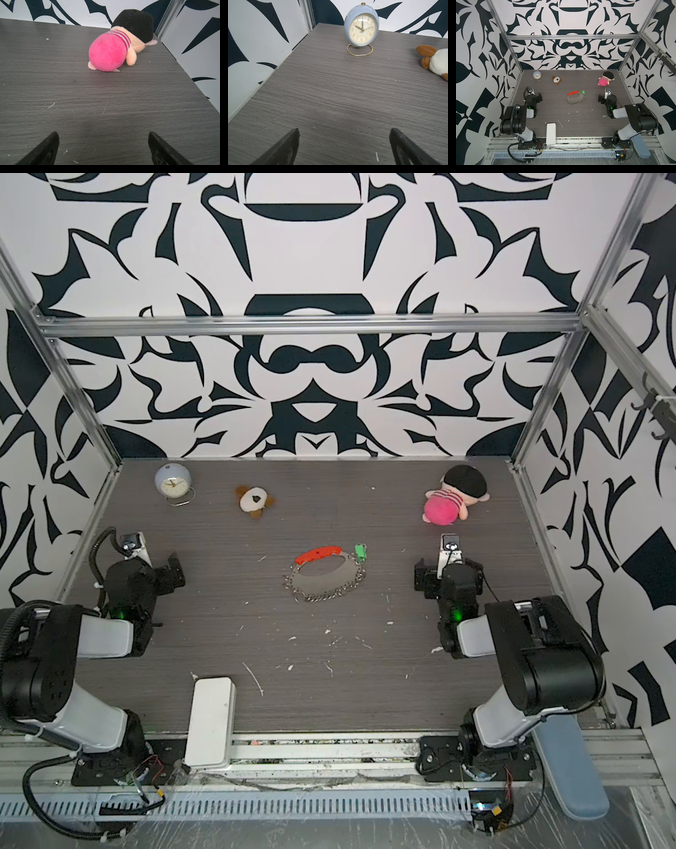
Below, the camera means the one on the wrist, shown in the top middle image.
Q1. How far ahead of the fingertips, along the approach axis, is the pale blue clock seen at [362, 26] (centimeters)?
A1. 19.8cm

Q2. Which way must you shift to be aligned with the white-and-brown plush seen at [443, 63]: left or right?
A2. Right

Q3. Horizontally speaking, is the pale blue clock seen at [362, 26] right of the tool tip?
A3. Yes

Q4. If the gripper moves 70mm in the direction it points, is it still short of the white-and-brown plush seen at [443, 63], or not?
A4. Yes

